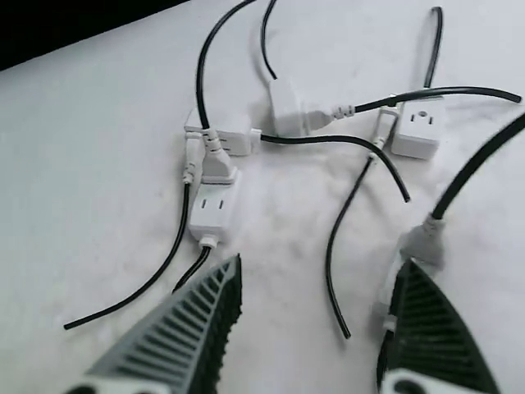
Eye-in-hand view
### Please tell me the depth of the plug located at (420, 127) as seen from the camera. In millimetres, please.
~231 millimetres

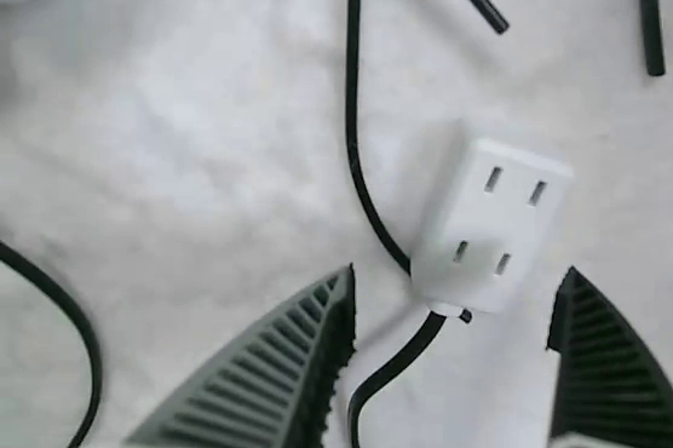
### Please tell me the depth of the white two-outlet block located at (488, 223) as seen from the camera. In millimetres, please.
~144 millimetres

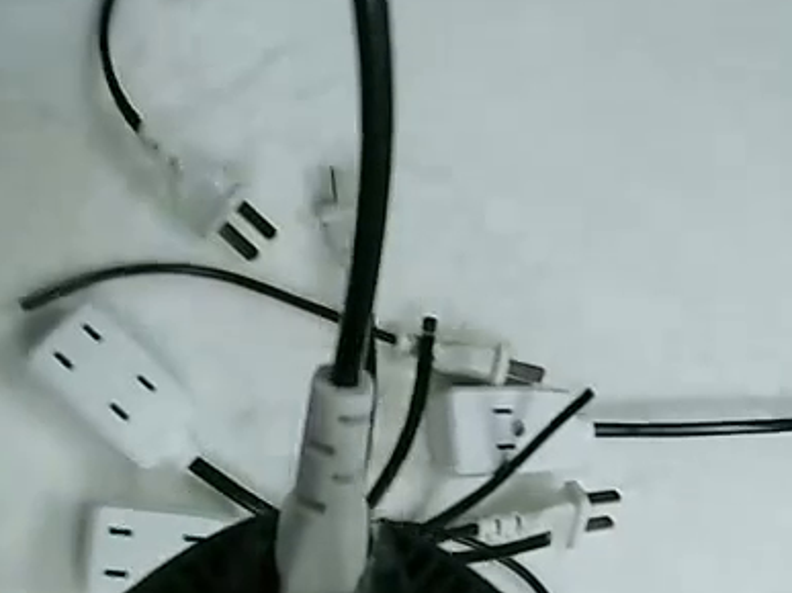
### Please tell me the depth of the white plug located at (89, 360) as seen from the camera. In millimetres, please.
~288 millimetres

